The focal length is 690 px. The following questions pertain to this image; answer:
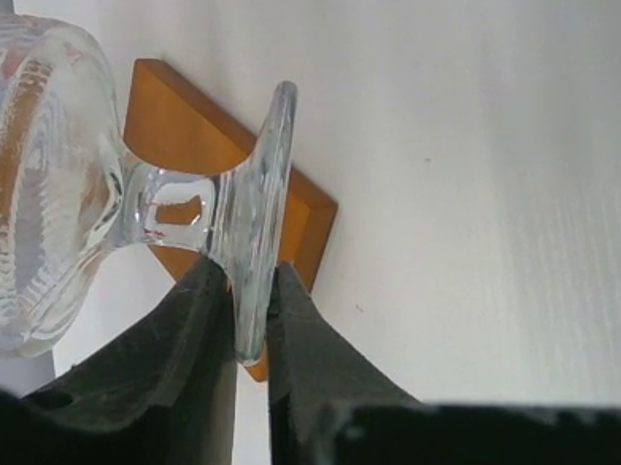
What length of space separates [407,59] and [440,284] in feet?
0.34

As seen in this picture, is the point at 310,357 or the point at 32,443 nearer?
the point at 32,443

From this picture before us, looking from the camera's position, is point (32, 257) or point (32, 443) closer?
point (32, 443)

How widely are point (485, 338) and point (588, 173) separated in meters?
0.09

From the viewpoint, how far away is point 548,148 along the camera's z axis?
10.47 inches

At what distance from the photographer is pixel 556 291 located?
0.893 ft

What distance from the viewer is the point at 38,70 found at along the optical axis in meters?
0.12

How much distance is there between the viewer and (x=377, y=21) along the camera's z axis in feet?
1.06

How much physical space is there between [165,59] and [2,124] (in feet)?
1.29

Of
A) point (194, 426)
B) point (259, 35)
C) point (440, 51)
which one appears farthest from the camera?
point (259, 35)

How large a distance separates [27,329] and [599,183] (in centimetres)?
20.5

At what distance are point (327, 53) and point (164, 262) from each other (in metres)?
0.20

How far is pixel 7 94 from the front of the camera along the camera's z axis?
4.41 inches

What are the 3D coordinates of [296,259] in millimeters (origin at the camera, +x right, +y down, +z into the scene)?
(-8, 14, 368)

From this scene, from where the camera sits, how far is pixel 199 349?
0.09 meters

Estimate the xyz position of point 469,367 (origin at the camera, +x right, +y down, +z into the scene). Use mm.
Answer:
(69, 59, 311)

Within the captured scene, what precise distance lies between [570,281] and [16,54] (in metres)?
0.22

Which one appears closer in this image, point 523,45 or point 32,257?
point 32,257

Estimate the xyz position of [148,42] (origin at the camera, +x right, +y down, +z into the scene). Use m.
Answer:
(-0.121, -0.142, 0.501)

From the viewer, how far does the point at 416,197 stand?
320mm

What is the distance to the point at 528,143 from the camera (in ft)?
0.90

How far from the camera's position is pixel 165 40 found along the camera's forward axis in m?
0.48

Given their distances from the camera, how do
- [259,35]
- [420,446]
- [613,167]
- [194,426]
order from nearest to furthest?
1. [420,446]
2. [194,426]
3. [613,167]
4. [259,35]
